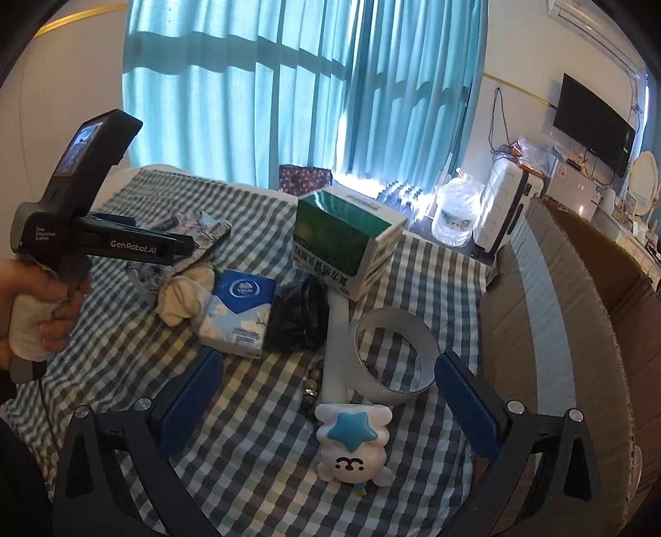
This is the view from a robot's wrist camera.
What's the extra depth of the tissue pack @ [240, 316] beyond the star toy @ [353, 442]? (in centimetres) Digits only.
6.1

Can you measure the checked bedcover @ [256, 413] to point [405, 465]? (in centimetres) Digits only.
12.6

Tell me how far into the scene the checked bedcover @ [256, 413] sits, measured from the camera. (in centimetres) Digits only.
18.1

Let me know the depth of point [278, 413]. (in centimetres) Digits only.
18.3

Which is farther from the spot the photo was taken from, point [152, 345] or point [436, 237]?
point [436, 237]

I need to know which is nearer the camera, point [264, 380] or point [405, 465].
point [405, 465]

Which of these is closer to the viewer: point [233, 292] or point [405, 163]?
point [233, 292]

